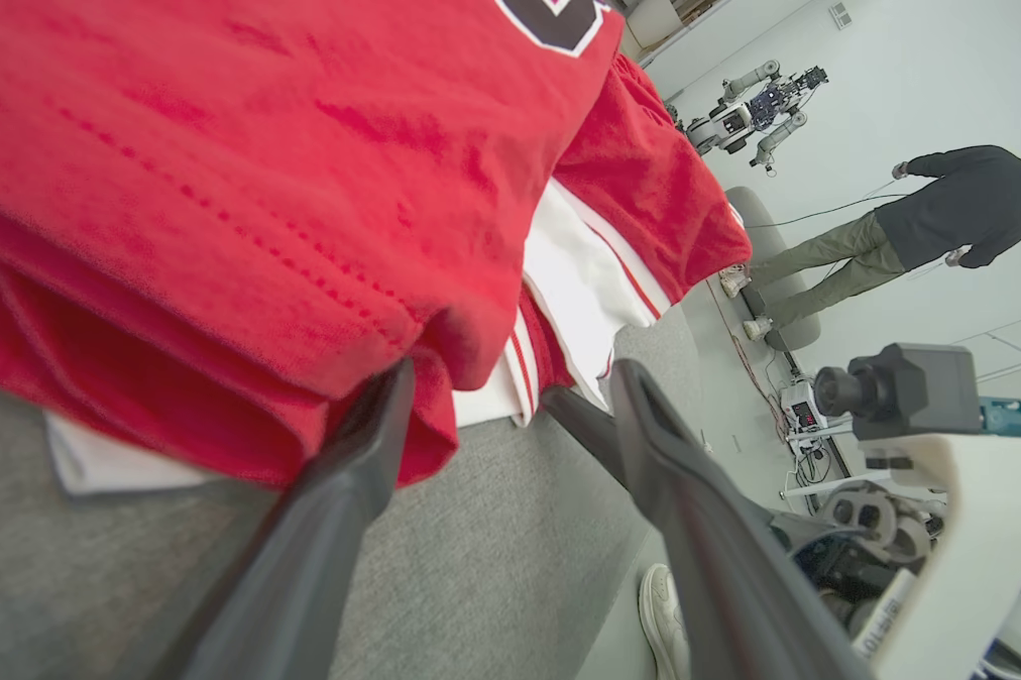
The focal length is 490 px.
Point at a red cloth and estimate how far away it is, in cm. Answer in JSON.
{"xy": [196, 195], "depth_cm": 6.0}
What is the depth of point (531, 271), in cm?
16.1
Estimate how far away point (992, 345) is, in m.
2.459
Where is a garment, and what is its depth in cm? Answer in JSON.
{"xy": [976, 208], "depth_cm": 191.5}
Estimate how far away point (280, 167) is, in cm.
7.6
